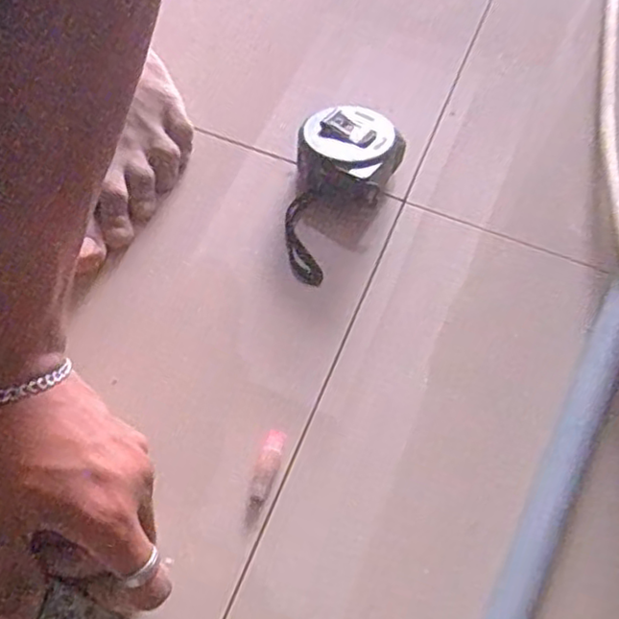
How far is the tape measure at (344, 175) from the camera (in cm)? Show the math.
Endpoints: (383, 115), (293, 276)
True size ≈ 11.6 cm
Apparent size = √((383 - 293)² + (276 - 115)²) = 184 px
Focal length ≈ 670 px
Depth = focal length × true size / apparent size = 670 × 11.6 / 184 = 42.2 cm
